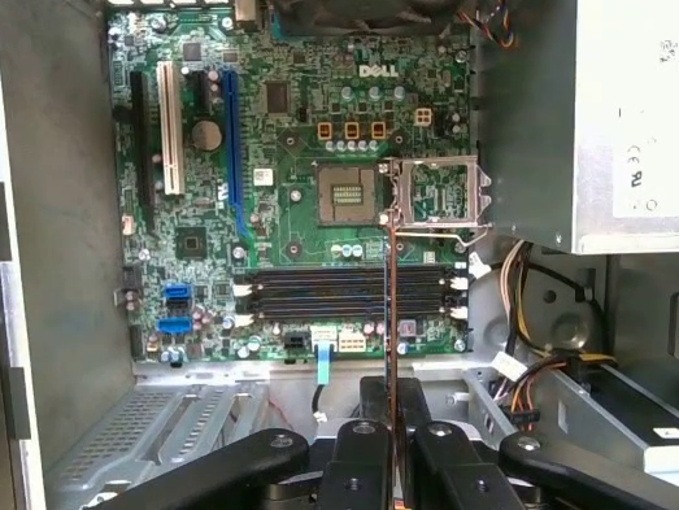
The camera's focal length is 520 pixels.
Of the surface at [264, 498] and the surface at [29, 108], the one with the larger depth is the surface at [29, 108].
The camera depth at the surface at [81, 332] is 31.1 centimetres.
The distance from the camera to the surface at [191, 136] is 35.5 centimetres.
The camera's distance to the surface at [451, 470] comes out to 9.4 centimetres.
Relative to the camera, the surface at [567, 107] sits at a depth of 22.1 centimetres.
